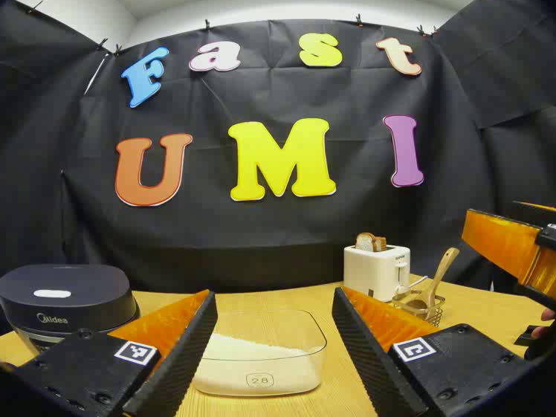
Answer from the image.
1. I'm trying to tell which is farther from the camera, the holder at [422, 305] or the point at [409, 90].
The point at [409, 90]
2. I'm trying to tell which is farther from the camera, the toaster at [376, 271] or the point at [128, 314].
The toaster at [376, 271]
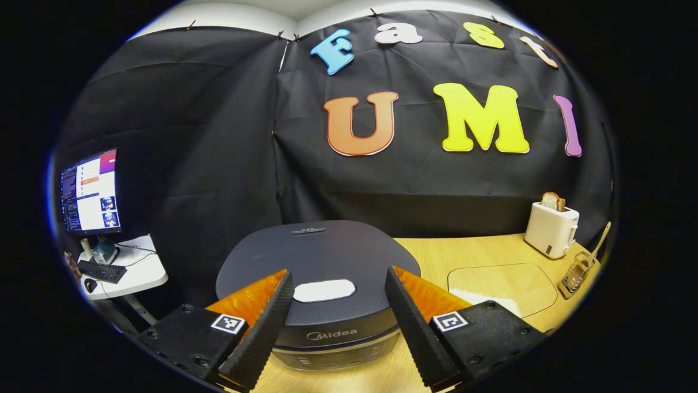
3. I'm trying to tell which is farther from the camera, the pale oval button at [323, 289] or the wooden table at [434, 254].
The wooden table
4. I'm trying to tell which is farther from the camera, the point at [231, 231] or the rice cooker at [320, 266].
The point at [231, 231]
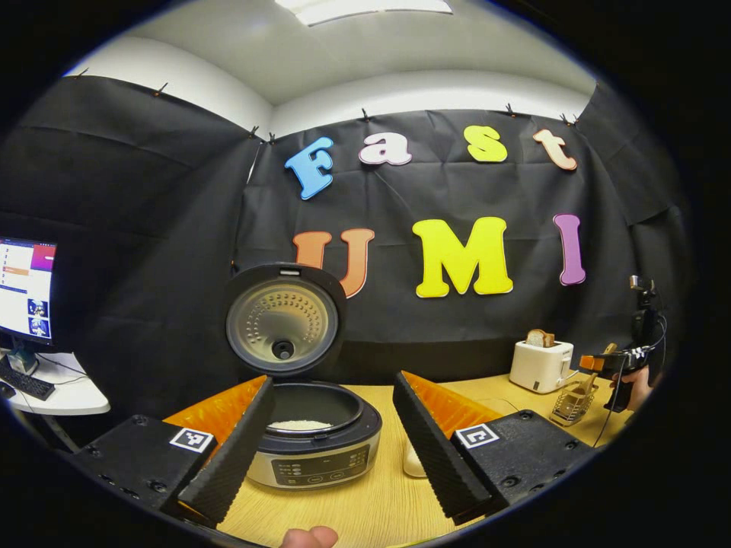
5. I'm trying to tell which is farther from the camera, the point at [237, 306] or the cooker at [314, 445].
The point at [237, 306]
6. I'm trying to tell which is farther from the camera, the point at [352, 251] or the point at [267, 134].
The point at [267, 134]
